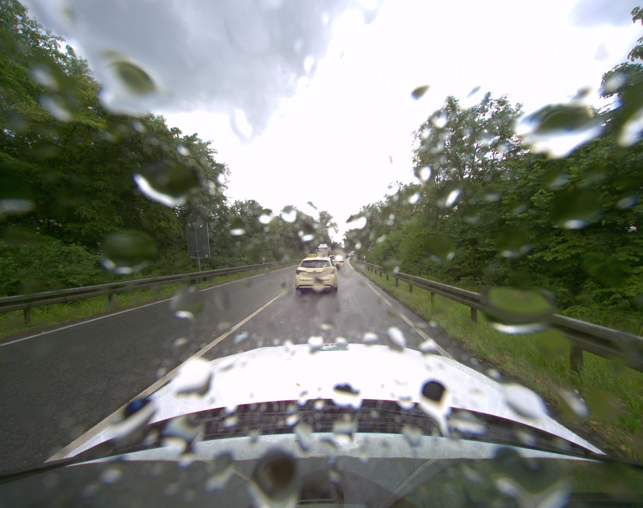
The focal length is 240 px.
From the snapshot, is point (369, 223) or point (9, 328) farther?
point (369, 223)

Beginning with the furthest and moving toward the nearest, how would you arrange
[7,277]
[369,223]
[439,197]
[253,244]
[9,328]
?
[369,223], [253,244], [439,197], [7,277], [9,328]

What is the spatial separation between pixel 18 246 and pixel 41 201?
18.7 ft

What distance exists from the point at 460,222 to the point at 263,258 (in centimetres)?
2098

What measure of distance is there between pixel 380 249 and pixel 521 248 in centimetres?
1769

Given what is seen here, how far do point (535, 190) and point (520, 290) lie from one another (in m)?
3.29

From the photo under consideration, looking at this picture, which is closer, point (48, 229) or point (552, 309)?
point (552, 309)

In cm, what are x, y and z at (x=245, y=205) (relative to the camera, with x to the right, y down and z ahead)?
(-1197, -694, 3574)

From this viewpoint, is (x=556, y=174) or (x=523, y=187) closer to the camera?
(x=556, y=174)

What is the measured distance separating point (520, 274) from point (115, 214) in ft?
54.3

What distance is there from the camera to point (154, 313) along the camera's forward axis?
6.61m

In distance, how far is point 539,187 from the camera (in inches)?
280

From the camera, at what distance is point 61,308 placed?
693cm

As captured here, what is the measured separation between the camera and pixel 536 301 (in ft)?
23.7

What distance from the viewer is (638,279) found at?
4.87m

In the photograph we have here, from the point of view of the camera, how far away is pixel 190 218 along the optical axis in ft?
58.5

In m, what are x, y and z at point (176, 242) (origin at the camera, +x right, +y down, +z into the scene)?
(-10.07, -0.65, 16.21)

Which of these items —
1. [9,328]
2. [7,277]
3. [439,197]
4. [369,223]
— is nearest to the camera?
[9,328]

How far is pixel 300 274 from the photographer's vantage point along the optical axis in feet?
30.4

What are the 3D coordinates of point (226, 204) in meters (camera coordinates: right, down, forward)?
(-8.16, -3.85, 19.63)

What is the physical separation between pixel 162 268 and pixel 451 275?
15.5m

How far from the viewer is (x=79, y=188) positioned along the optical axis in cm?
1175

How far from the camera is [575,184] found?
19.4 ft
